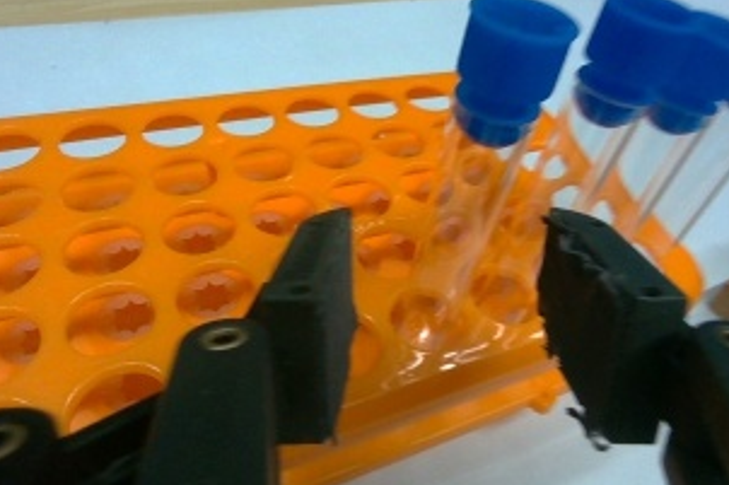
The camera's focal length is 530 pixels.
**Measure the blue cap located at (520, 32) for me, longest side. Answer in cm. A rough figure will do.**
Judging from the image, the blue cap located at (520, 32) is about 2 cm long.

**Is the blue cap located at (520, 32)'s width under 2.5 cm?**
Yes.

